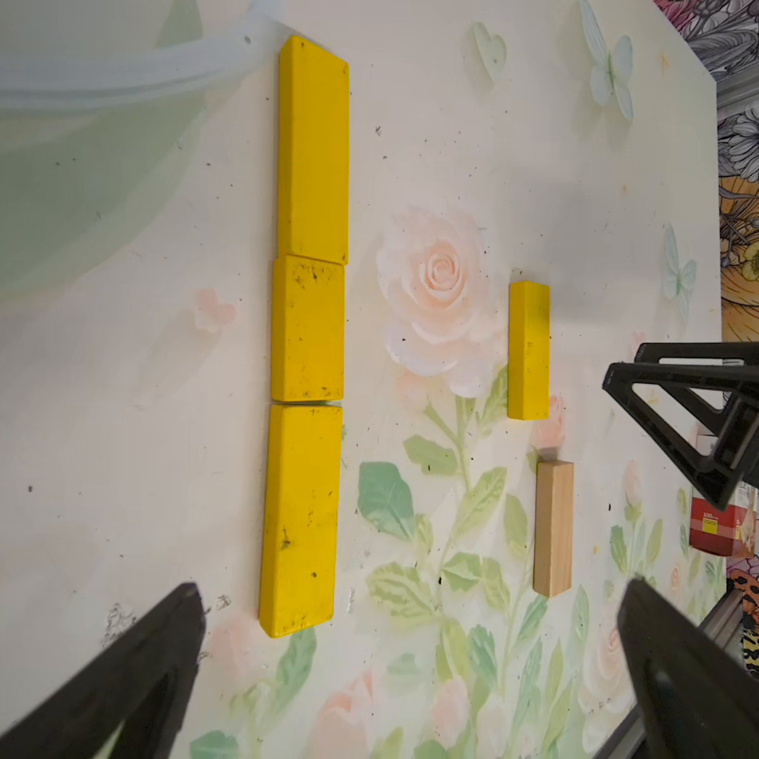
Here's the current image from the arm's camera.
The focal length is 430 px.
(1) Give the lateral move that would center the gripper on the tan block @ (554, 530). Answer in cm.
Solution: The left/right gap between the gripper fingers and the tan block @ (554, 530) measures 9.8 cm right.
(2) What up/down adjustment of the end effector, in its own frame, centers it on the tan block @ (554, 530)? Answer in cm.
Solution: The up/down move of the end effector in its own frame that lines it up with the tan block @ (554, 530) is 14.7 cm down.
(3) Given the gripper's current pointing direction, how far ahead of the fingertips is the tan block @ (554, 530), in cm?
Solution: To be level with the tan block @ (554, 530), the gripper must still advance 16.0 cm.
